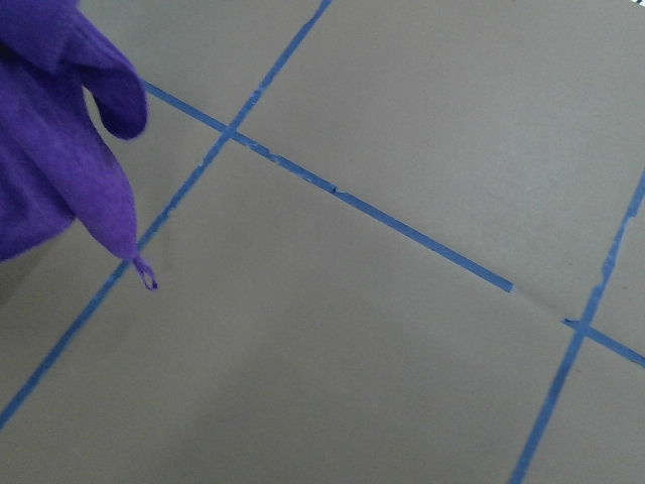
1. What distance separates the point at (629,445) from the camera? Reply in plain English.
The point at (629,445) is at a depth of 41.1 cm.
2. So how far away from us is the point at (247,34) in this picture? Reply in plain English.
The point at (247,34) is at a depth of 49.2 cm.
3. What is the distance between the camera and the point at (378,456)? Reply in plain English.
From the lens, the point at (378,456) is about 39.9 cm away.
